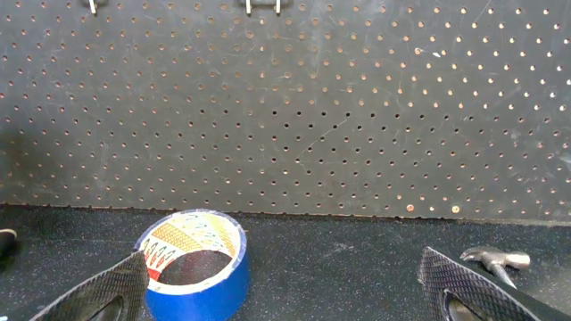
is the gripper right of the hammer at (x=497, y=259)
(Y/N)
N
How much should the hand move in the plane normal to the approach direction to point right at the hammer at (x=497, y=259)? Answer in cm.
18.8 cm to the right / 12.5 cm down
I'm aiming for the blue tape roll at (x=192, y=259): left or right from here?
left
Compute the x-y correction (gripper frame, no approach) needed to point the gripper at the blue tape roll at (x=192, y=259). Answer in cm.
9.2 cm to the left / 14.2 cm down
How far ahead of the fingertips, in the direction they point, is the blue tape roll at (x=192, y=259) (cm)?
12.9 cm
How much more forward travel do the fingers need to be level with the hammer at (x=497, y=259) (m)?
0.117 m
